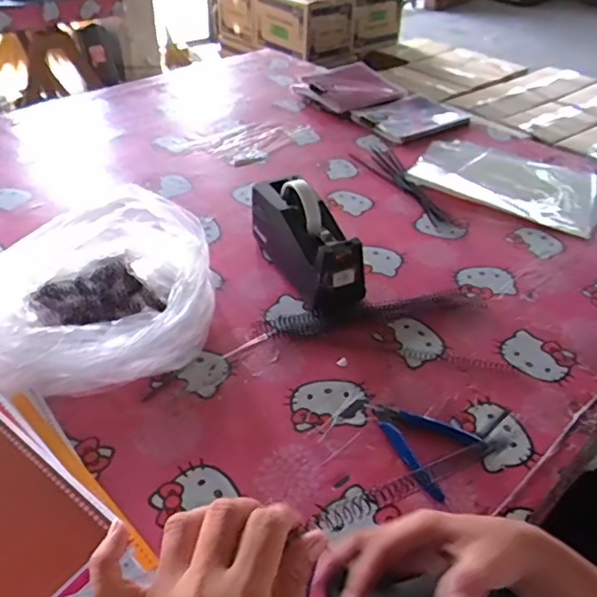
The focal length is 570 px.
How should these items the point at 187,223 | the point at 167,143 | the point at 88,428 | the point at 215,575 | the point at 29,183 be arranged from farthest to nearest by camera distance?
the point at 167,143 > the point at 29,183 > the point at 187,223 > the point at 88,428 > the point at 215,575

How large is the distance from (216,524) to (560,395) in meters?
0.494

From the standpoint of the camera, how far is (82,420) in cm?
58.6

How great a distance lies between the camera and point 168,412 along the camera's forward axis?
1.983 ft

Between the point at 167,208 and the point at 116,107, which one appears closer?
the point at 167,208

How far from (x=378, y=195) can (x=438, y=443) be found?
19.97 inches

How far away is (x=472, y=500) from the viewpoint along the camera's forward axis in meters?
0.537

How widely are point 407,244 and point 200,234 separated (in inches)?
12.83

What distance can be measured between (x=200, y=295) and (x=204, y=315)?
0.084 ft

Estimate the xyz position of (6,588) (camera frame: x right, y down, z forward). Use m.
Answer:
(-0.225, 0.223, 0.436)

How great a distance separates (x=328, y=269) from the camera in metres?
0.689

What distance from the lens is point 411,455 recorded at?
56.1 centimetres

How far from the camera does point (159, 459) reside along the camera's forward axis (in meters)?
0.559

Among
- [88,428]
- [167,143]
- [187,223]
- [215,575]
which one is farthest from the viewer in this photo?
[167,143]

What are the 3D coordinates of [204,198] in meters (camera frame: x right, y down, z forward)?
(-0.156, -0.166, 0.945)

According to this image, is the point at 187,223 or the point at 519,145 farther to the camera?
the point at 519,145

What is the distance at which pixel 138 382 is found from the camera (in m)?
0.632

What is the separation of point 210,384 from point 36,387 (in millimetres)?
182

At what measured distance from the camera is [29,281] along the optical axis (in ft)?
2.291

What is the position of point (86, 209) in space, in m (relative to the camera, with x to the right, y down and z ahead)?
(-0.264, -0.110, 0.705)

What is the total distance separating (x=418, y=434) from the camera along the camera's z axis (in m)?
0.580

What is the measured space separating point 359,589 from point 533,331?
0.471 m

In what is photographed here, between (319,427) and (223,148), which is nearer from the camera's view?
(319,427)
